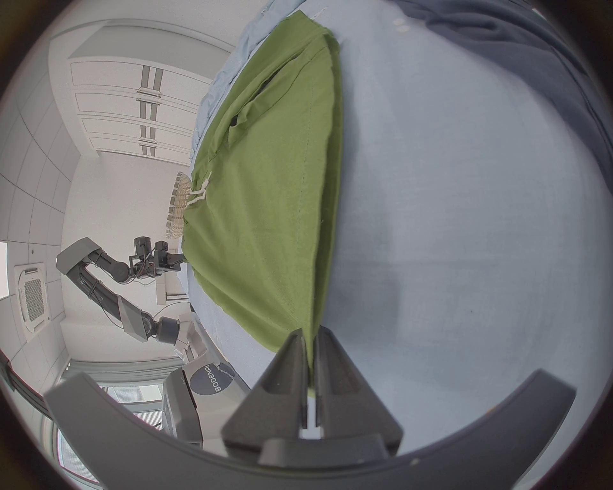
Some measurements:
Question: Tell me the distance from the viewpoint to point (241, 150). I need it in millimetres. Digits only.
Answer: 186

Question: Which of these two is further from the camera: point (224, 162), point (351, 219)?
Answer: point (224, 162)

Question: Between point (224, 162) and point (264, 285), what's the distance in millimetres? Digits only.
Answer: 206

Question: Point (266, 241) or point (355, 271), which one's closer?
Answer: point (355, 271)

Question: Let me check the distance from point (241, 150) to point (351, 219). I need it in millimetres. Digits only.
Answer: 181

